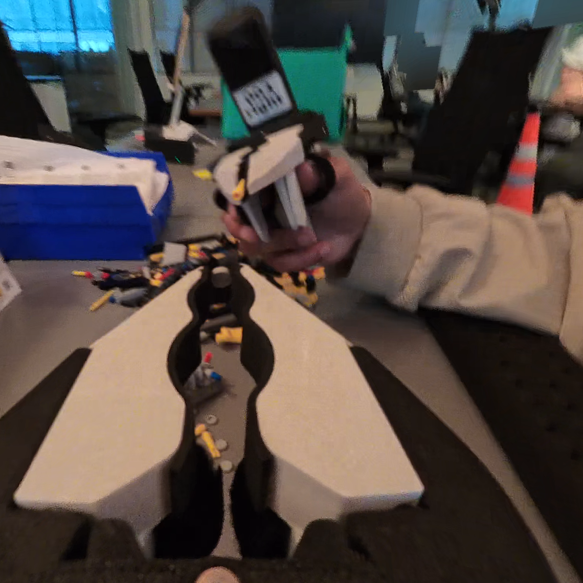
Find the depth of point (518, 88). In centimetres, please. 113 cm.
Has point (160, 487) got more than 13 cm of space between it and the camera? No.
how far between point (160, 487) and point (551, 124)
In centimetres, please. 377 cm.
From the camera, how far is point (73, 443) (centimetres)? 7 cm.
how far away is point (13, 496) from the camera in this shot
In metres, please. 0.06 m.
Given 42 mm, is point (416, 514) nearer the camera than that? No.
